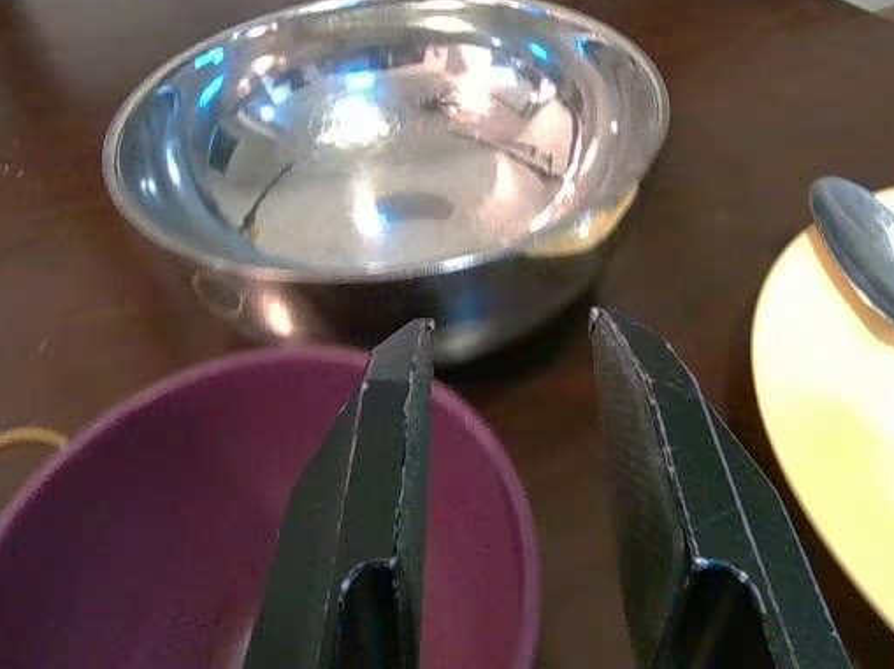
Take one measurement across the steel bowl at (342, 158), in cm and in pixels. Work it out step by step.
Actual span ≈ 17.4 cm
Opposite edges: (112, 119), (628, 208)
Span in pixels = sqrt((628 - 112)^2 + (208 - 119)^2) = 524 px
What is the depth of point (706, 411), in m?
0.081
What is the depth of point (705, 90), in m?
0.370
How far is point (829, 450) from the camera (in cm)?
19.5
